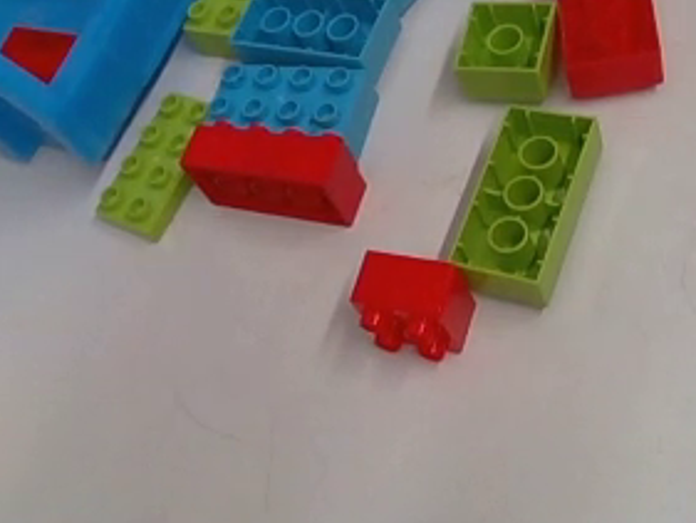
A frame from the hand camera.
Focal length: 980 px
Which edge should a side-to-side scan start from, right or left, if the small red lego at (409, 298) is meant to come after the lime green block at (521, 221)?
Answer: right
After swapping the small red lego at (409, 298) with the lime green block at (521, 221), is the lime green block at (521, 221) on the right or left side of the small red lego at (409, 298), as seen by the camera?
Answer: left
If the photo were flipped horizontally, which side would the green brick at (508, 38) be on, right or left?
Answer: left
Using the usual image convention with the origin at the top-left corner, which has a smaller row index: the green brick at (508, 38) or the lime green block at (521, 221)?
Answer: the green brick
